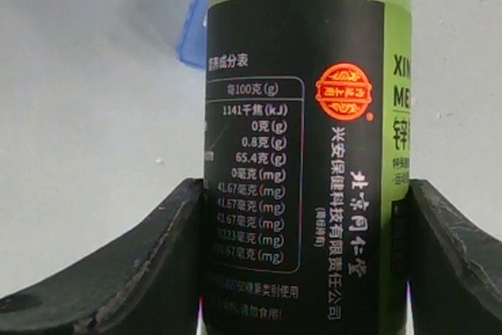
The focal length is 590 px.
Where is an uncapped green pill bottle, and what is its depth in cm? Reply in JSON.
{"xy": [310, 133], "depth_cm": 11.9}
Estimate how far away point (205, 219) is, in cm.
13.2
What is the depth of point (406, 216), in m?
0.132
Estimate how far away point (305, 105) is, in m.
0.119
